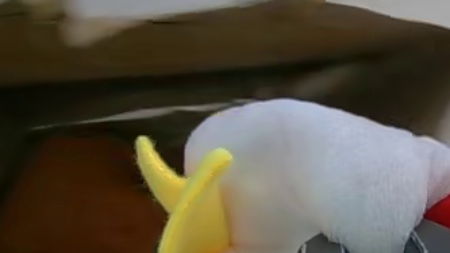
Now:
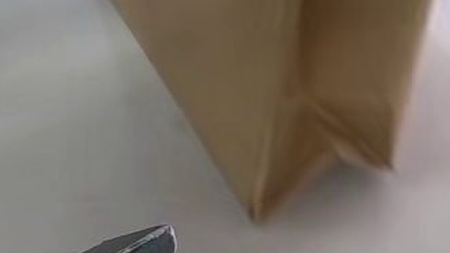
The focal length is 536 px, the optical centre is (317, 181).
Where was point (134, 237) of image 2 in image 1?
on the gripper
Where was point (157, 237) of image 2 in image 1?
on the gripper
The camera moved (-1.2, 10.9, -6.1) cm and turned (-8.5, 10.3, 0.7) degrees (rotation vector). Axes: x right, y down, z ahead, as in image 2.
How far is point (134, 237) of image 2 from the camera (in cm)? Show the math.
Match in image 1: it moves with the camera, so can't triangulate
Depth ~ 9.3 cm
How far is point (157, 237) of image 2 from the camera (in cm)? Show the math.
Match in image 1: it moves with the camera, so can't triangulate
Depth ~ 9.2 cm
